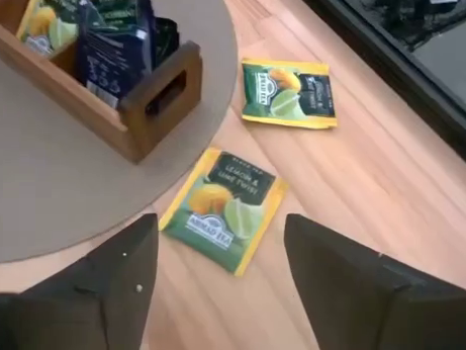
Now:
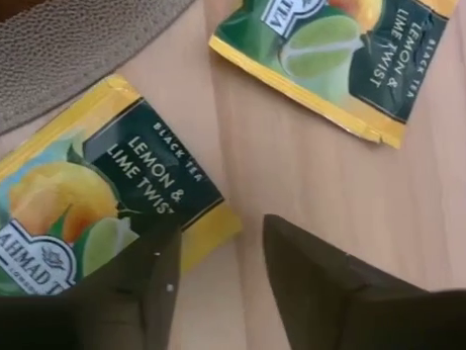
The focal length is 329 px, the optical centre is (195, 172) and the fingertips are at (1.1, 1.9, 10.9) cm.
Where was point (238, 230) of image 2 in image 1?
[289, 185]
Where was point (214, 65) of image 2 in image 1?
[246, 126]
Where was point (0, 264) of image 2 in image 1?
[194, 231]
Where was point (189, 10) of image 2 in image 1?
[227, 111]
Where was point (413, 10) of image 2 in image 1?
[313, 77]
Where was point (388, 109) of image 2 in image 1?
[324, 114]
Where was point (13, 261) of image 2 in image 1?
[199, 228]
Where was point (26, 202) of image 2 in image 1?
[195, 204]
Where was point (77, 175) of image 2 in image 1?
[211, 187]
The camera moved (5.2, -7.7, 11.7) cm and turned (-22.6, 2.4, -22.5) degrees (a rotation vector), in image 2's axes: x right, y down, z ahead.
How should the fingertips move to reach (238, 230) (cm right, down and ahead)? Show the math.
Match in image 1: (289, 185)
Lens distortion: small
Corrected for the turn = (289, 185) rotated by (22.6, -2.4, 22.5) degrees = (291, 89)
Shift in y = 89 - 230 = -141 px
Pixels from centre = 89 - 172 = -83 px
Depth = (focal length * move down - pixels from centre * move ahead) / shift = (329 * (-7.7) - (-83) * 11.7) / (-141) = (-2533.3 - (-971.1)) / (-141) = -1562.2 / (-141) = 11.1 cm
Right of the camera = (x - centre x) * depth / focal length = (238 - 195) * 11.1 / 329 = 1.5 cm
Down from the camera = (y - centre y) * depth / focal length = (230 - 172) * 11.1 / 329 = 2.0 cm
From the fingertips = (right, down, depth) - fingertips = (1.5, 2.0, 11.1) - (1.1, 1.9, 10.9) = (0.4, 0.1, 0.2) cm
If I closed now, would that point be between the fingertips? yes
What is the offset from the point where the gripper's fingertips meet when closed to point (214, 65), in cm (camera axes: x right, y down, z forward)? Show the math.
Match in image 1: (246, 126)
Lens distortion: small
Corrected for the turn = (246, 126) rotated by (22.6, -2.4, 22.5) degrees = (281, 8)
Shift in x = 281 - 214 = 67 px
Pixels from centre = 281 - 195 = 86 px
Depth = (focal length * move right - pixels from centre * move ahead) / shift = (329 * 5.2 - 86 * 11.7) / 67 = (1710.8 - 1006.2) / 67 = 704.6 / 67 = 10.5 cm
Right of the camera = (x - centre x) * depth / focal length = (214 - 195) * 10.5 / 329 = 0.6 cm
Down from the camera = (y - centre y) * depth / focal length = (65 - 172) * 10.5 / 329 = -3.4 cm
From the fingertips = (right, down, depth) - fingertips = (0.6, -3.4, 10.5) - (1.1, 1.9, 10.9) = (-0.5, -5.3, -0.4) cm
If I closed now, would that point be between the fingertips? no
